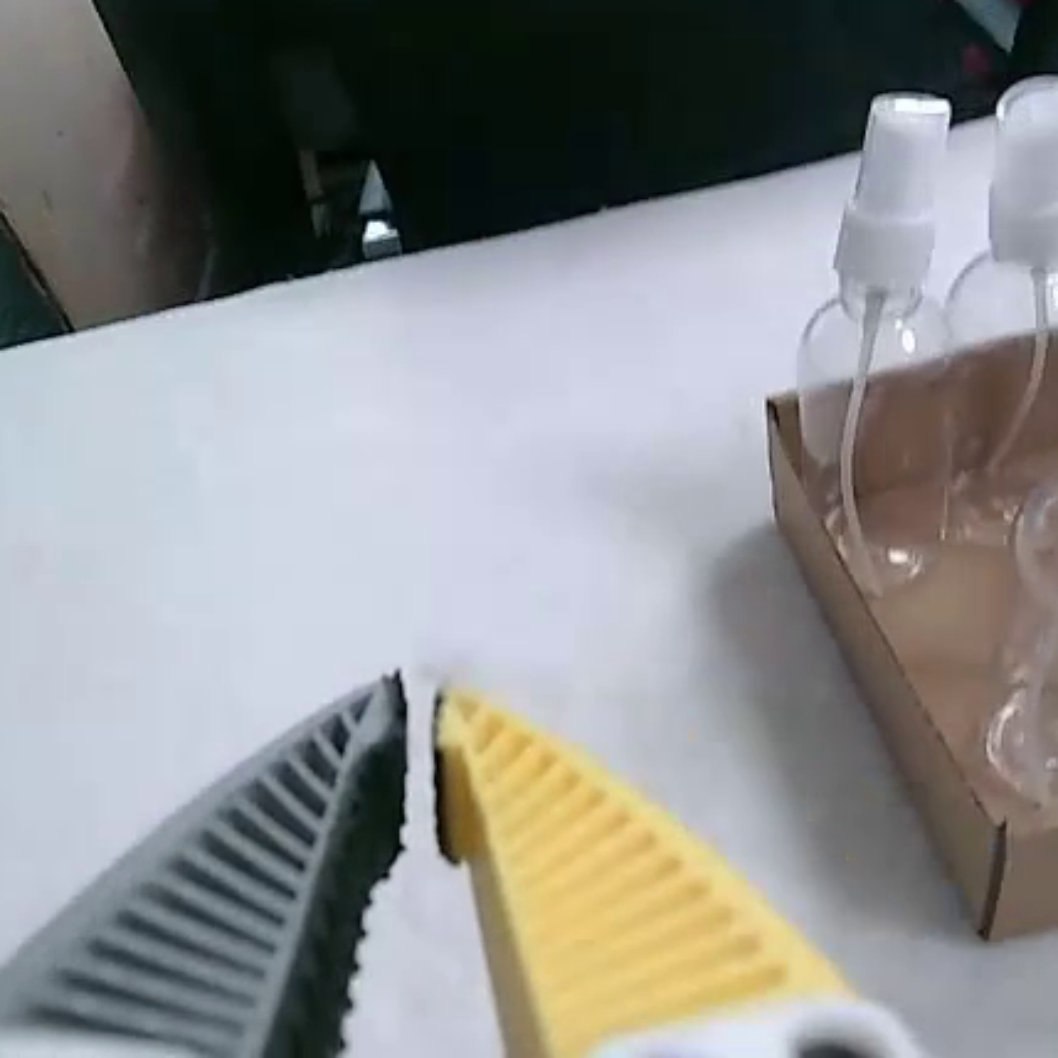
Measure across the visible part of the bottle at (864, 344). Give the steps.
Actual span ~ 3.8 cm
Edges: (800, 343), (948, 346)
Span in the image = sqrt((948 - 800)**2 + (346 - 343)**2) = 148 px
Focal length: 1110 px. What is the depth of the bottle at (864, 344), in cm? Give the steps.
Depth = focal length * actual span / span in the image = 1110 * 3.8 / 148 = 28.5 cm
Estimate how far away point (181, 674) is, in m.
0.385
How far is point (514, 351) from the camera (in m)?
0.482
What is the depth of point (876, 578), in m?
0.339
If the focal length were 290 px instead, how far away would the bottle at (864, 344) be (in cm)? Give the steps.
Depth = focal length * actual span / span in the image = 290 * 3.8 / 148 = 7.4 cm
